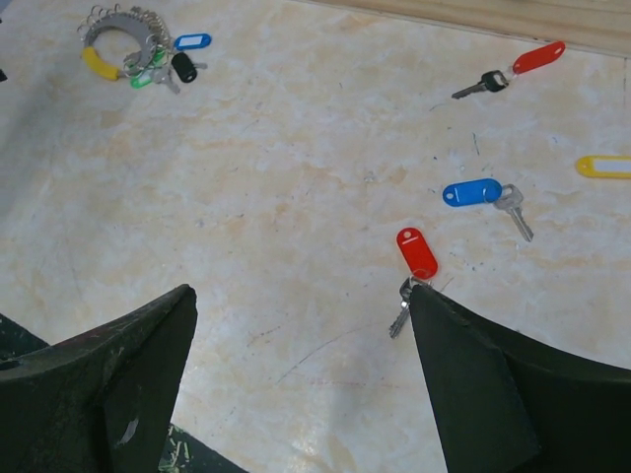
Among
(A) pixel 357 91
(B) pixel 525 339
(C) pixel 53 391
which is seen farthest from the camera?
(A) pixel 357 91

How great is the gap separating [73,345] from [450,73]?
0.402 meters

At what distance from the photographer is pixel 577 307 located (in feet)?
0.942

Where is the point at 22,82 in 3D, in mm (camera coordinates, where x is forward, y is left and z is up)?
(519, 398, 214)

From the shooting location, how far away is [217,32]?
1.560 feet

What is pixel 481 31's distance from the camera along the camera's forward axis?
1.286ft

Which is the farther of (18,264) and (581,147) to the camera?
(18,264)

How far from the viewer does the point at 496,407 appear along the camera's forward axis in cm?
8.2

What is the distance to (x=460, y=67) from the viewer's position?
385 millimetres

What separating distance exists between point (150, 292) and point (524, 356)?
0.348 m

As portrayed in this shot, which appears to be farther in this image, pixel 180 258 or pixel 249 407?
pixel 180 258

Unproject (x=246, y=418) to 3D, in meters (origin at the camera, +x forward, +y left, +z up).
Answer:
(0.307, 0.055, -0.143)

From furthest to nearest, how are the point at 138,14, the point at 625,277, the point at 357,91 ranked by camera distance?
the point at 138,14 → the point at 357,91 → the point at 625,277

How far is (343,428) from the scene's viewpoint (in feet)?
0.952

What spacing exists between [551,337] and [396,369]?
11.6cm

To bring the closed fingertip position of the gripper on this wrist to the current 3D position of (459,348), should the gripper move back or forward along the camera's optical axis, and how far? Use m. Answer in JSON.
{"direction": "back", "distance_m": 0.047}

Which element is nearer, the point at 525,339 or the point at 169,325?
the point at 525,339

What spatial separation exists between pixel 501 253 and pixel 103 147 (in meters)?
0.436

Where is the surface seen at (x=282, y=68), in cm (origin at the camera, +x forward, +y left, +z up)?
(43.2, 3.7, 19.3)

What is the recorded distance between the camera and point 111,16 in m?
0.521

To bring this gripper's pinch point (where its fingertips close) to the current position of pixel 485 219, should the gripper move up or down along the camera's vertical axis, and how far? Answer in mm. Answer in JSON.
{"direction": "up", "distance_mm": 37}

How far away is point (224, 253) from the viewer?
1.191 ft

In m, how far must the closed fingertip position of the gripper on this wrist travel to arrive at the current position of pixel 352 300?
0.181

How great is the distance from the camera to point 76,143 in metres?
0.456

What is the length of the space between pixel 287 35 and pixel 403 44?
0.136 metres

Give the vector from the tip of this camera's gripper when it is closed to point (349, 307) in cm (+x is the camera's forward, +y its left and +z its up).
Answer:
(17.3, -3.2, -3.7)

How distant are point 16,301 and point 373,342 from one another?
36.4 centimetres
